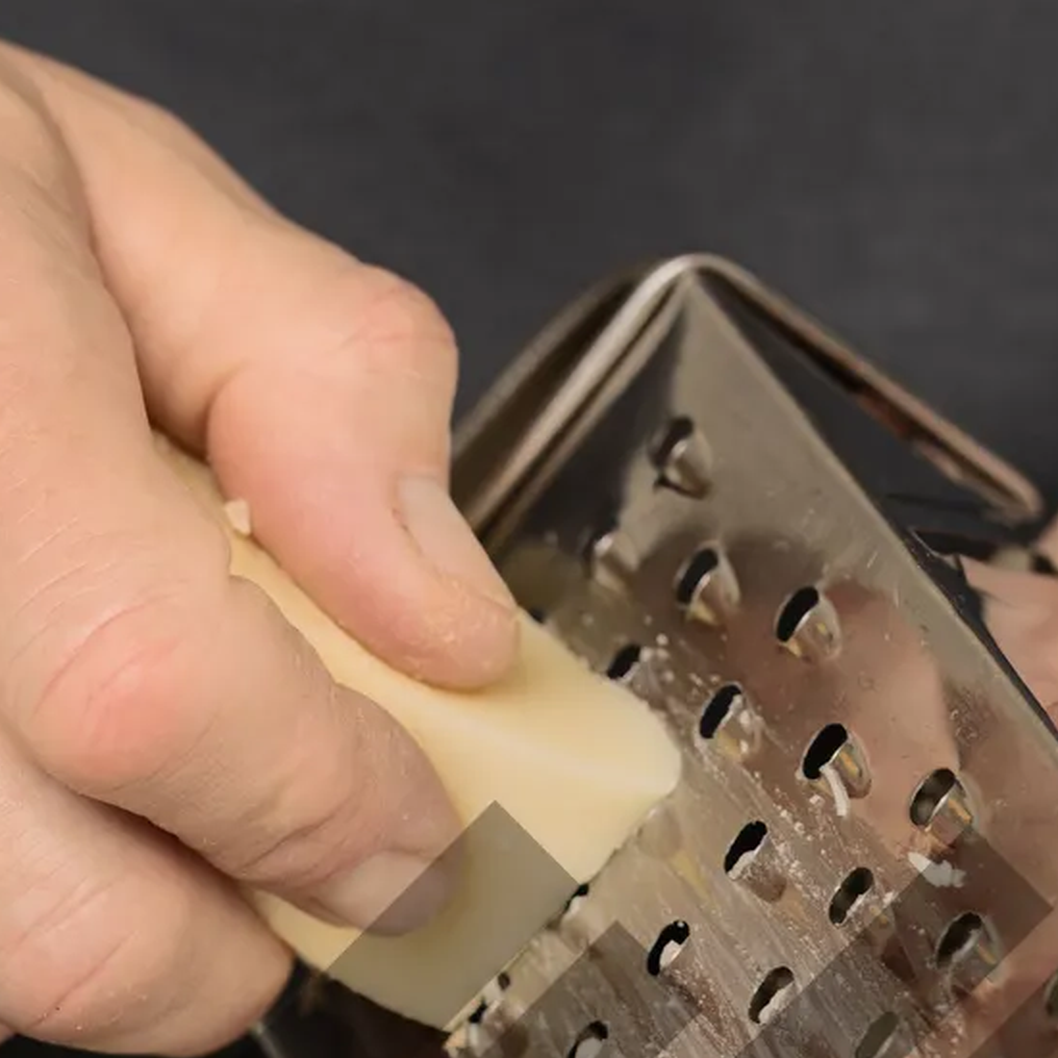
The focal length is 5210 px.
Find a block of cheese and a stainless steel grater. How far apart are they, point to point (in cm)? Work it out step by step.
Block of cheese: pixel (501, 785), depth ~ 54.0 cm
Stainless steel grater: pixel (908, 1028), depth ~ 50.6 cm
Gap in the image plane ~ 4.9 cm
Depth gap = 54.0 - 50.6 = 3.4 cm
Distance = sqrt(gap in the image plane**2 + depth gap**2) = sqrt(4.9**2 + 3.4**2) = 6.0 cm
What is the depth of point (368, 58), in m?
0.71
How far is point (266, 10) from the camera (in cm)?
70.9
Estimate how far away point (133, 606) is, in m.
0.51
